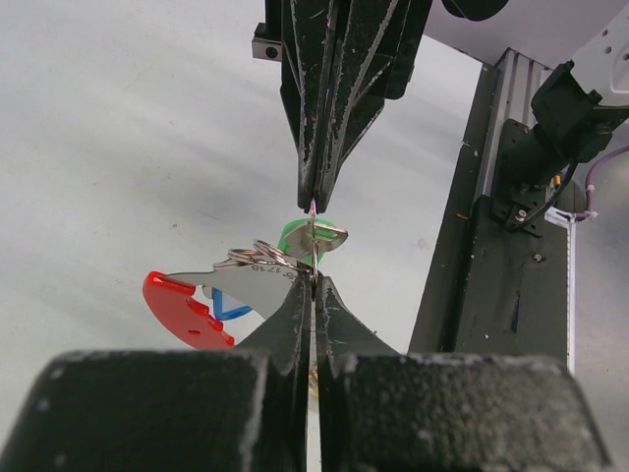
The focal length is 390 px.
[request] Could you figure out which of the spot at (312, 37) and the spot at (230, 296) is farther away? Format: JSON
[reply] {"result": "spot at (230, 296)"}
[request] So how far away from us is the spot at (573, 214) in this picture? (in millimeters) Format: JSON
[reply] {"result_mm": 498}
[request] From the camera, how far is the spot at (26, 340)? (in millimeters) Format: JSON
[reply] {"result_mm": 288}
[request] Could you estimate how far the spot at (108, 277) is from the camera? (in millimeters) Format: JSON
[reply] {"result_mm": 325}
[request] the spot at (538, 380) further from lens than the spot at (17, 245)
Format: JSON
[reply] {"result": false}
